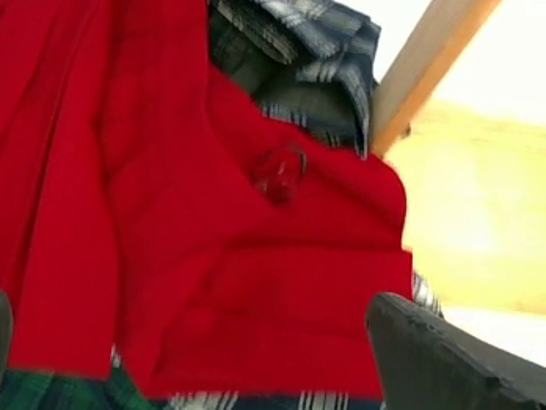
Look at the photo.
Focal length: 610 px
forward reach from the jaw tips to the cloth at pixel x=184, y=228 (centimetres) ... 16.6
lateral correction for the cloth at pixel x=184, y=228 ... left
